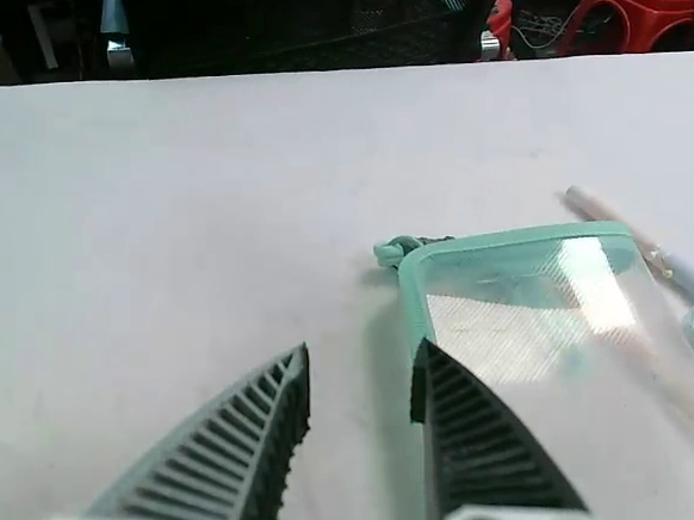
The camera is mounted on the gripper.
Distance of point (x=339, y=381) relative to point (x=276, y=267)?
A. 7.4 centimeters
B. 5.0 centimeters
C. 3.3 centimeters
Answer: A
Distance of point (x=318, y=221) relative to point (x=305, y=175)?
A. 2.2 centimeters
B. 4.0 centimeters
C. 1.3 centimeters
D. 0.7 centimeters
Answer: B
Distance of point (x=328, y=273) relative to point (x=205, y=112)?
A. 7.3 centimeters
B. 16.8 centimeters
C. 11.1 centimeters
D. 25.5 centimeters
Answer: B
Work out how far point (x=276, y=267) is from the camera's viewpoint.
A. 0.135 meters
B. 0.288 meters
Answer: B
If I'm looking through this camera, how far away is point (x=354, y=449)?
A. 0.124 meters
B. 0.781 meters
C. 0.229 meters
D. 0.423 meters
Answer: C
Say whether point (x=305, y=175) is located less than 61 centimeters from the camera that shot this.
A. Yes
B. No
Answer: A
